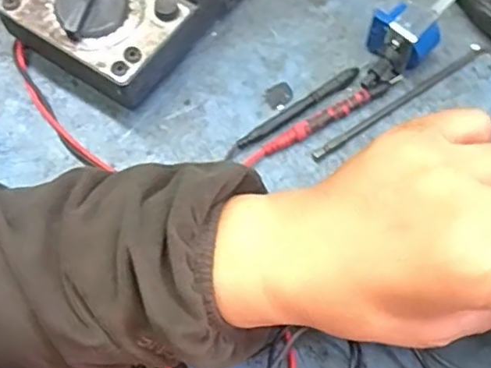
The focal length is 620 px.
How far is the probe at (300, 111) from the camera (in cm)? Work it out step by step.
Opposite edges: (228, 152), (359, 69)
True size ≈ 10.5 cm
Apparent size = √((359 - 228)² + (152 - 69)²) = 155 px
Distance = focal length · true size / apparent size = 620 · 10.5 / 155 = 42.0 cm
